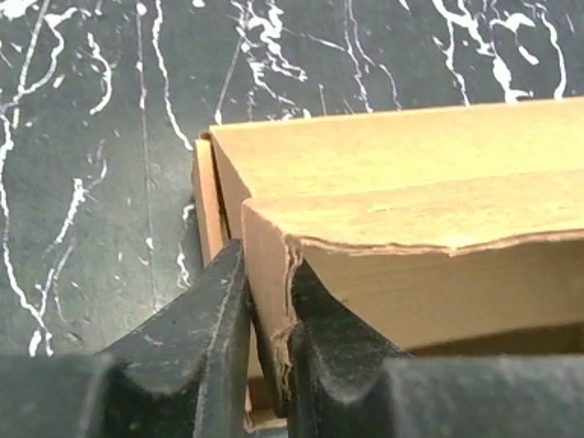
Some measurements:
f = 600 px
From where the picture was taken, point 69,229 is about 0.23 metres away.
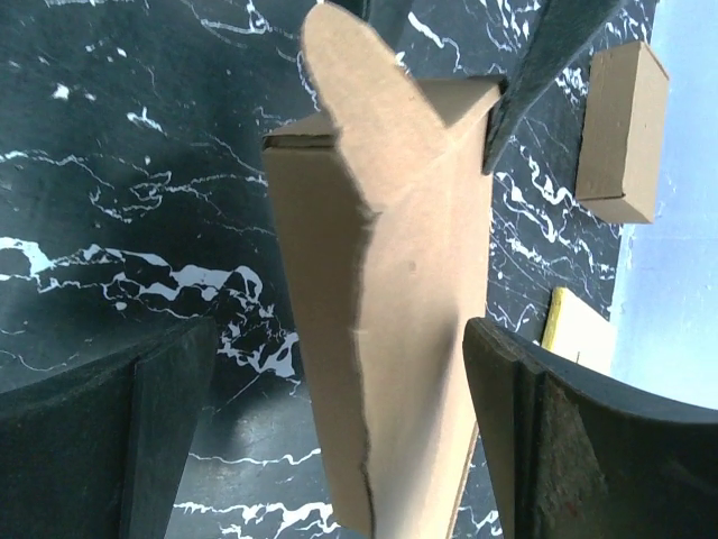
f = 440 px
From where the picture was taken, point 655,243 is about 0.57 metres away.
